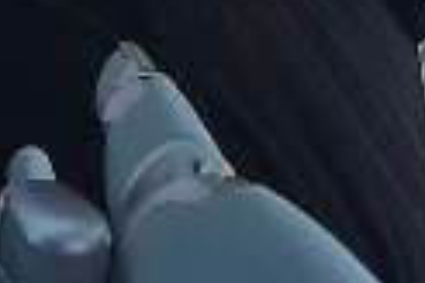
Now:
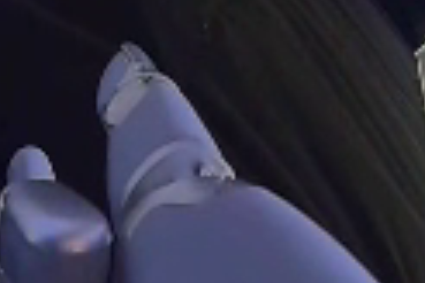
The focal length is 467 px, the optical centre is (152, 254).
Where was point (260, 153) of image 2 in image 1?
[261, 143]
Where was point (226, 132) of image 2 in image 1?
[226, 123]
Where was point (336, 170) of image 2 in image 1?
[336, 162]
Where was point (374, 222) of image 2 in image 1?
[373, 215]
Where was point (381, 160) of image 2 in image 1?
[381, 153]
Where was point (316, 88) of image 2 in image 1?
[317, 78]
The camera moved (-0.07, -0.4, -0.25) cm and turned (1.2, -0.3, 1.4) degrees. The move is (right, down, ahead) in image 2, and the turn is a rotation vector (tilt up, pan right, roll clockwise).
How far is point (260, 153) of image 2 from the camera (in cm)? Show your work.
Match in image 1: (261, 143)
Lens distortion: too large to triangulate
Estimated depth: about 99.5 cm
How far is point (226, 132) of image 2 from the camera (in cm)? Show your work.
Match in image 1: (226, 123)
Lens distortion: too large to triangulate
Estimated depth: about 93.4 cm
